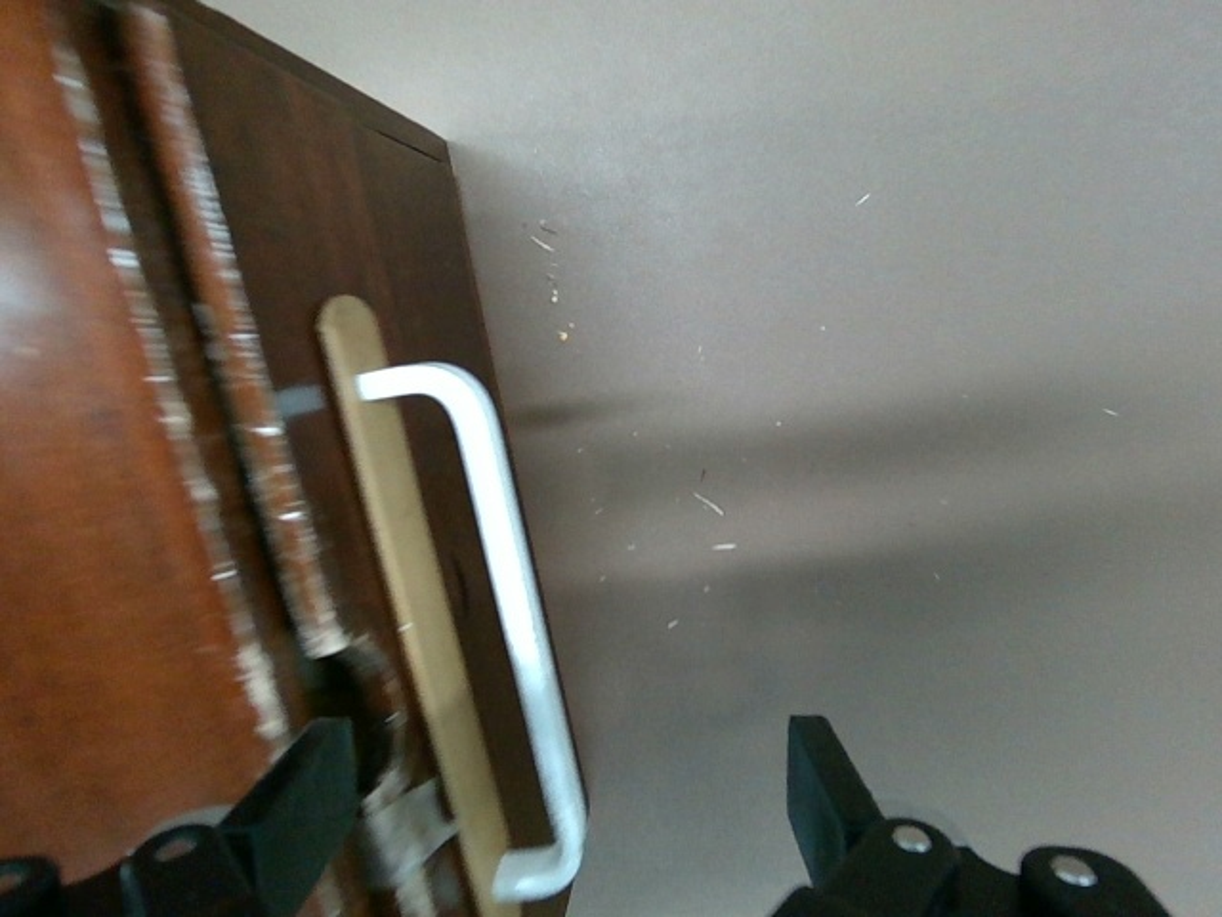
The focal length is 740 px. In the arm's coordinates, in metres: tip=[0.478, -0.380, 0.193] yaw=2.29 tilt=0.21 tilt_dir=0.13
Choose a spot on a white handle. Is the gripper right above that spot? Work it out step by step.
White handle: at (531, 874)
Spot straight below the gripper: (643, 490)
Error right in the image ≈ -0.021 m
Error up in the image ≈ -0.073 m
Image right, in the arm's axes = (cos(yaw), sin(yaw)) = (cos(2.29), sin(2.29)) = (-0.659, 0.752)
Image up, in the arm's axes = (-sin(yaw), cos(yaw)) = (-0.752, -0.659)
Move = error right × image right + error up × image up = -0.021 × (-0.659, 0.752) + (-0.073) × (-0.752, -0.659) = (0.069, 0.032) m
Target = tip + move = (0.478, -0.380) + (0.069, 0.032) = (0.547, -0.348) m
Length of the move = √(0.069² + 0.032²) = 0.076 m
Lined up (within 0.02 m)? 0.076 ≥ 0.02, so no
